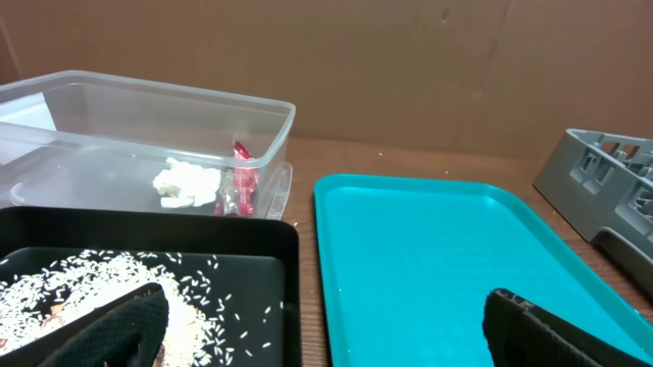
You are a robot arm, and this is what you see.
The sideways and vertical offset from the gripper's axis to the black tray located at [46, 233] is 25.6 centimetres left and 10.1 centimetres down.
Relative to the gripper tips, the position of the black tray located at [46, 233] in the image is higher.
